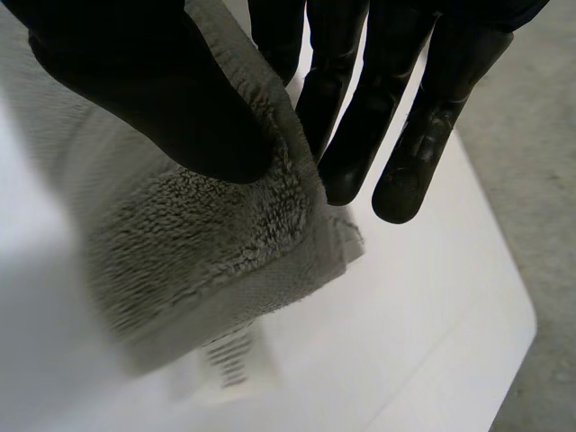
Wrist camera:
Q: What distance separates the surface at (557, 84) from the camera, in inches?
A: 21
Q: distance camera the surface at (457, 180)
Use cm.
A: 61
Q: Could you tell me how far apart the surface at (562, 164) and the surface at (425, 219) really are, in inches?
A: 10
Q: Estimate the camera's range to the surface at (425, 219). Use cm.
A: 55
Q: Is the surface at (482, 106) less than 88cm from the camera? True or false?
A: true
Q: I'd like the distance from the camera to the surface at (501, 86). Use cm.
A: 59
